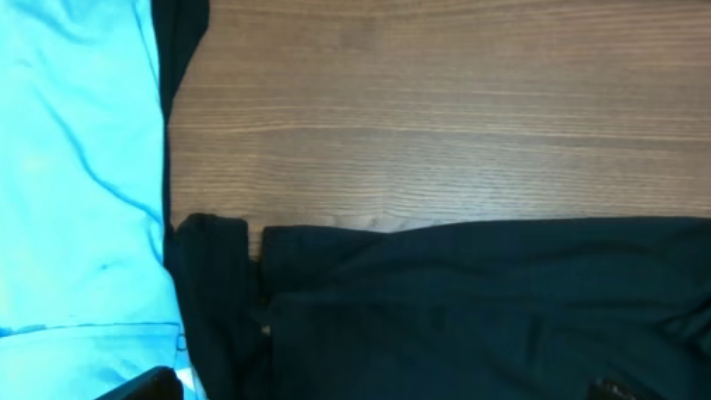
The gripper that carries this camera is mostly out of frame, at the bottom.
Q: what's the side-to-side gap from the fingers to the black fabric @ (453, 327)
[centimetres] Tell me briefly.
A: 6.5 centimetres right.
Q: How much does the wrist need to advance for the fingertips to be even with the black fabric @ (453, 327)? [centimetres] Tell me briefly.
A: About 28.2 centimetres along the axis.
